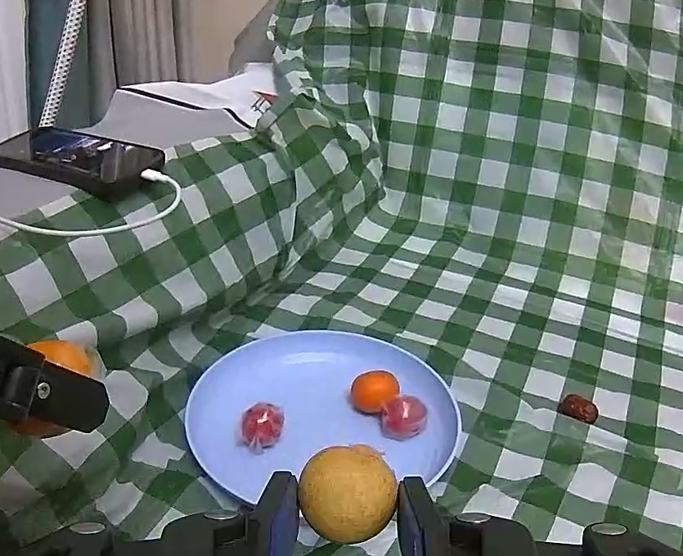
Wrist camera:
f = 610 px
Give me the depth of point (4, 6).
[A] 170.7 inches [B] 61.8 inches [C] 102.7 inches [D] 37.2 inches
D
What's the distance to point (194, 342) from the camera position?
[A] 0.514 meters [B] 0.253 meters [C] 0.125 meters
A
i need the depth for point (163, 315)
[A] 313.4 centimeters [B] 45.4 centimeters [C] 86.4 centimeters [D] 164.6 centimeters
B
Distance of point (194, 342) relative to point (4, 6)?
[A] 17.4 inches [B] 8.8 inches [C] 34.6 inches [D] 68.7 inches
C
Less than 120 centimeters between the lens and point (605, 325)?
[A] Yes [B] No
A
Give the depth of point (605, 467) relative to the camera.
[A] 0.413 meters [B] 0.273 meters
A
